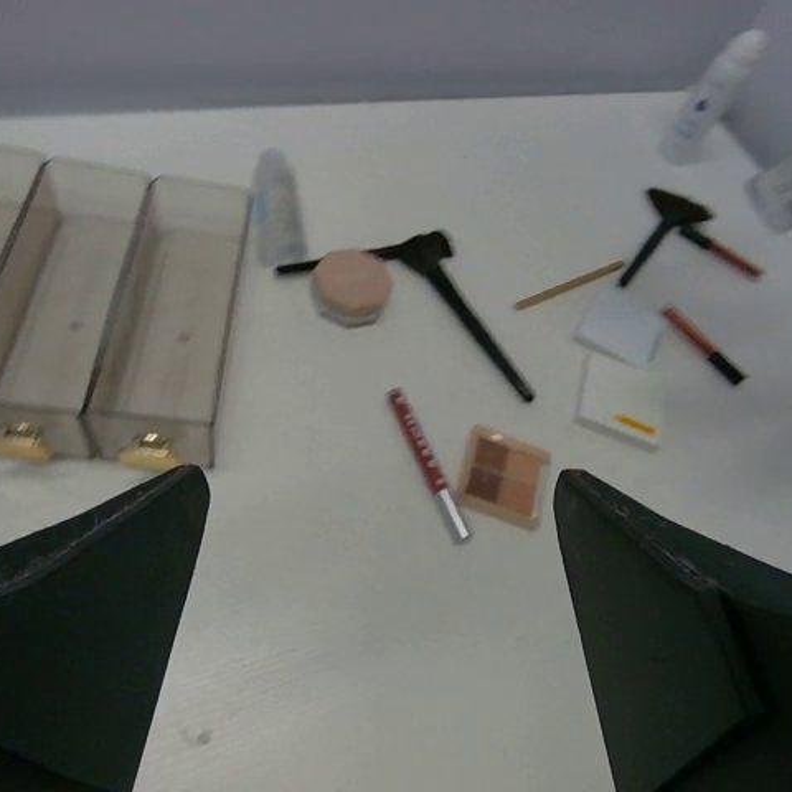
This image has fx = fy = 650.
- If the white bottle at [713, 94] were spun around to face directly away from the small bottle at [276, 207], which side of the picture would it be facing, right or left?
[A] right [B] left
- [A]
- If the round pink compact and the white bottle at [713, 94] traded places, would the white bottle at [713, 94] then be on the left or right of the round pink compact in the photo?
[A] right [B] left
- [B]
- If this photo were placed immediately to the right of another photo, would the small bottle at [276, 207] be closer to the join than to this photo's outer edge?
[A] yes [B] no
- [A]
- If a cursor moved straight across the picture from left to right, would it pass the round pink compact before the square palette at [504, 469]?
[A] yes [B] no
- [A]
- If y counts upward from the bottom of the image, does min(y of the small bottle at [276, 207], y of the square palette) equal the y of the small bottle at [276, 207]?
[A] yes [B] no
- [B]
